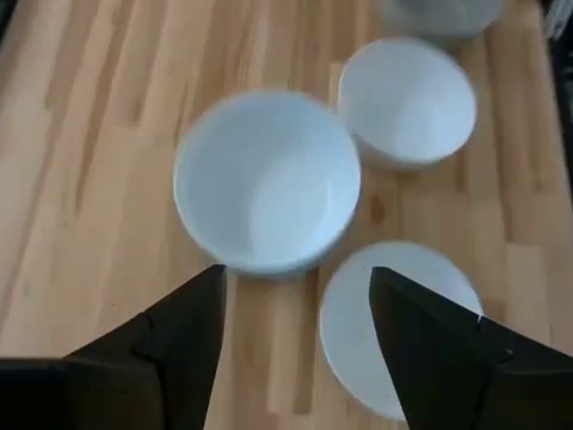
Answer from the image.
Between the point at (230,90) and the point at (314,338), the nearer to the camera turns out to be the point at (314,338).
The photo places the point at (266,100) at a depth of 13.6 inches.
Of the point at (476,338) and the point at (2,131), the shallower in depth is the point at (476,338).
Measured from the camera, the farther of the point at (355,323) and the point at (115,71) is the point at (115,71).
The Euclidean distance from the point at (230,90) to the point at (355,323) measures 12.2 inches.
